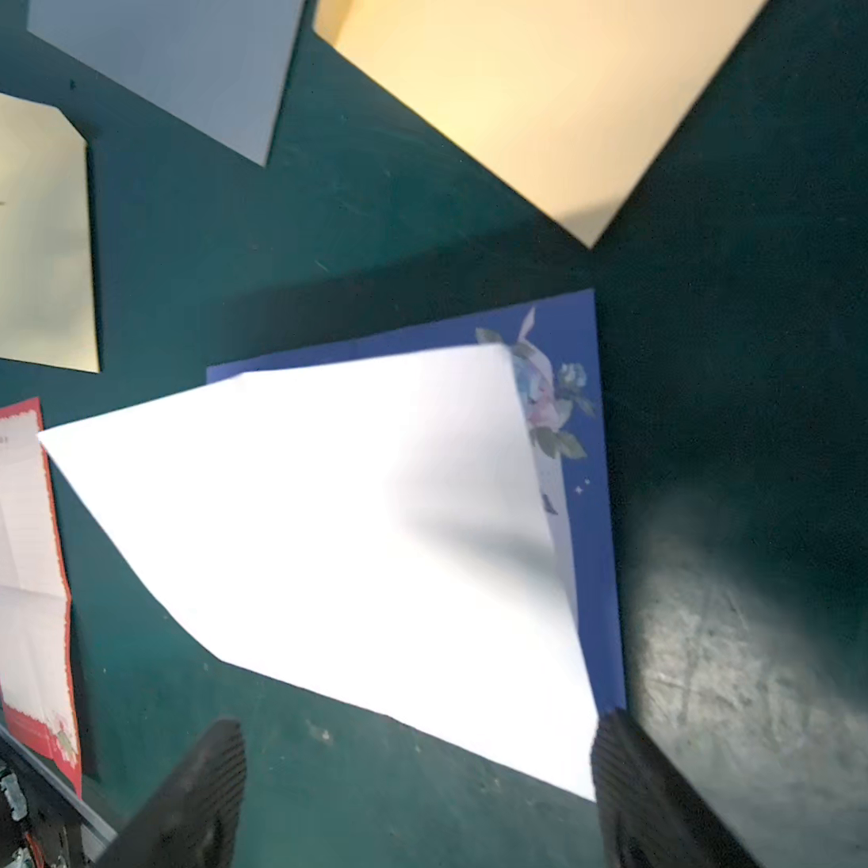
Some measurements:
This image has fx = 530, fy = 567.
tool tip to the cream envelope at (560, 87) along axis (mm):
90
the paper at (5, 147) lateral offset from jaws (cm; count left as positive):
+23
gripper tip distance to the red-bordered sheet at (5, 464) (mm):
401
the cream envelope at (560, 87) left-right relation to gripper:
right
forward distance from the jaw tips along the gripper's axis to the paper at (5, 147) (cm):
28
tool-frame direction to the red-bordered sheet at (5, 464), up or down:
down
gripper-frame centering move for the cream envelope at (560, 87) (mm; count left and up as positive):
-38, +103
